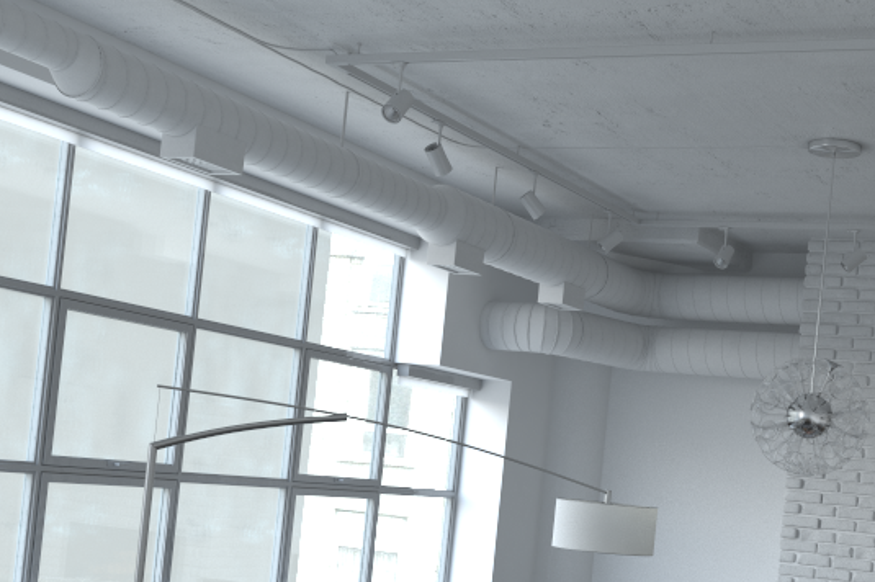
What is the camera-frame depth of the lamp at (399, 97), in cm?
578.4
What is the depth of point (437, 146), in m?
6.67
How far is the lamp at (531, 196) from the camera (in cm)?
761.6
